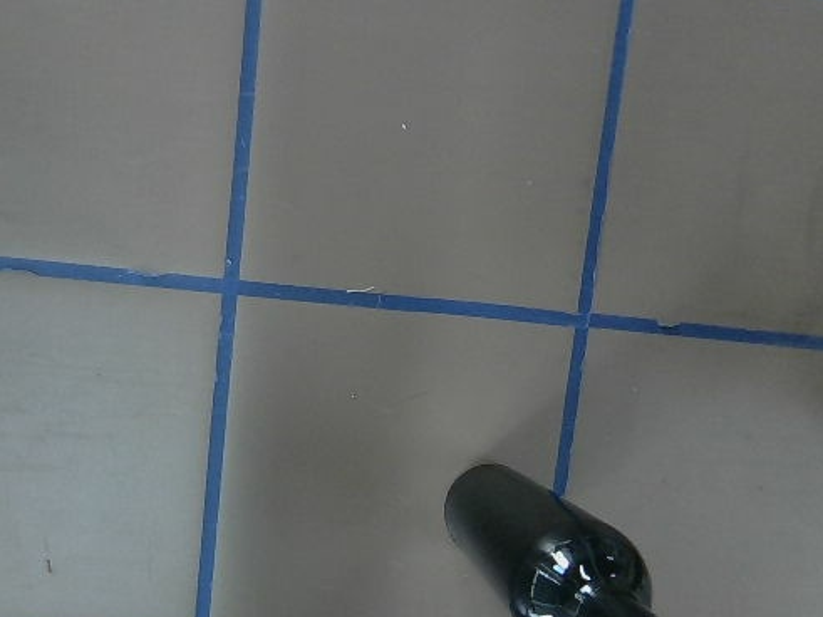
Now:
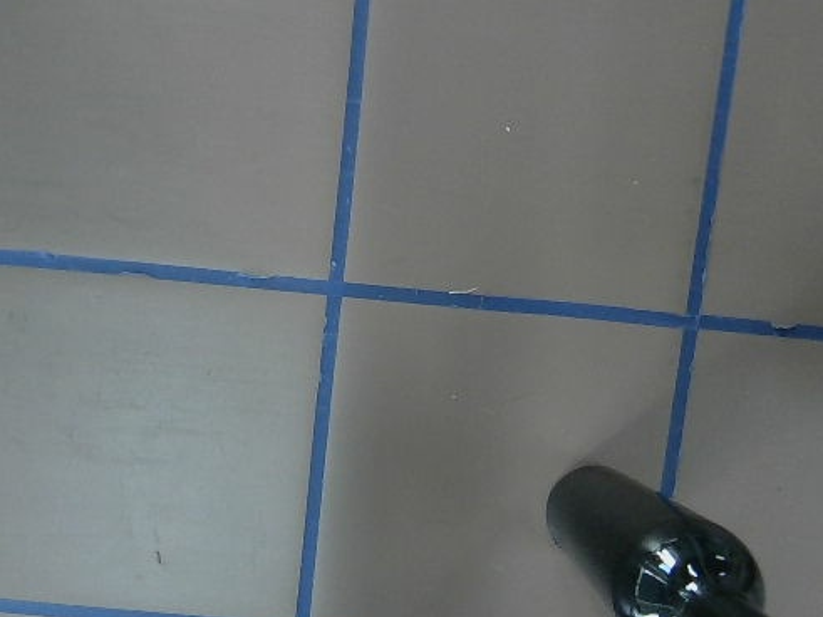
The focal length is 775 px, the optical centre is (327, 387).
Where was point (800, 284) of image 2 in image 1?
[684, 283]
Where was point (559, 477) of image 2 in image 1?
[456, 475]
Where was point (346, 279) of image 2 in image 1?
[241, 277]
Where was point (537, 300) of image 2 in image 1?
[434, 299]
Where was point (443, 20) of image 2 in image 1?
[338, 13]
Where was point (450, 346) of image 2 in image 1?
[348, 345]
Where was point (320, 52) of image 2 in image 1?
[212, 42]
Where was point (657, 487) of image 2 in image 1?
[550, 484]
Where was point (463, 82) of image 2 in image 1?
[358, 78]
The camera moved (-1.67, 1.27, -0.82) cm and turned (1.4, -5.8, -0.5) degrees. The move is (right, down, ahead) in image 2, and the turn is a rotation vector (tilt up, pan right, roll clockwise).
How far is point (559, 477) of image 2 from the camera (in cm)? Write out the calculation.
Same point in image 1: (456, 475)
Lens distortion: small
Without the rotation = (456, 475) rotated by (-1.4, 5.8, 0.5) degrees = (538, 498)
Shift in x = 538 - 559 = -21 px
Pixels from centre = 538 - 327 = 211 px
Depth = (focal length × move right - pixels from centre × move ahead) / shift = (775 × (-1.67) - 211 × (-0.82)) / (-21) = (-1294.25 - (-173.02)) / (-21) = -1121.23 / (-21) = 53.4 cm
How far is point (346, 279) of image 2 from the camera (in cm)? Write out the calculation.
Same point in image 1: (241, 277)
Lens distortion: small
Without the rotation = (241, 277) rotated by (-1.4, 5.8, 0.5) degrees = (321, 296)
Shift in x = 321 - 346 = -25 px
Pixels from centre = 321 - 327 = -6 px
Depth = (focal length × move right - pixels from centre × move ahead) / shift = (775 × (-1.67) - (-6) × (-0.82)) / (-25) = (-1294.25 - 4.92) / (-25) = -1299.17 / (-25) = 52.0 cm
